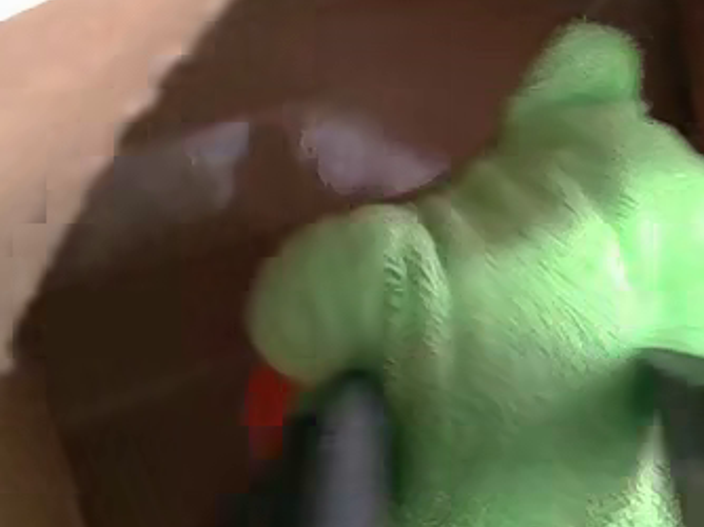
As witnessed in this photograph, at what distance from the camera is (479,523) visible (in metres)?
0.095

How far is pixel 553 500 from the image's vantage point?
95 mm

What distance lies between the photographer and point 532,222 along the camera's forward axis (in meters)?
0.100

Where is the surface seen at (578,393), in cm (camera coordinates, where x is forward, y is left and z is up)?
(9.3, -2.6, -1.5)

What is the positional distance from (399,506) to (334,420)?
16 mm

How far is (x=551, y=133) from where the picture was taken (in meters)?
0.118

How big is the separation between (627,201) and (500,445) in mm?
35

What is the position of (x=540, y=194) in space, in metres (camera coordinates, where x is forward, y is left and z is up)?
(0.104, -0.024, 0.009)

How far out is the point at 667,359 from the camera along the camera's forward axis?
0.092 meters

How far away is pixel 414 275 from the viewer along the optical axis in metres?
0.096

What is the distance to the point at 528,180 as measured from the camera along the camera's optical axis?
108mm

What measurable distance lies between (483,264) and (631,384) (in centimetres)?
2.2

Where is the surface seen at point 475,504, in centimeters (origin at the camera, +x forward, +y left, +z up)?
(9.5, -1.4, -2.8)

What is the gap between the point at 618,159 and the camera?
0.108 meters

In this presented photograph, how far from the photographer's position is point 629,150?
11.0cm

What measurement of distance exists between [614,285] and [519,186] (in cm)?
1.9
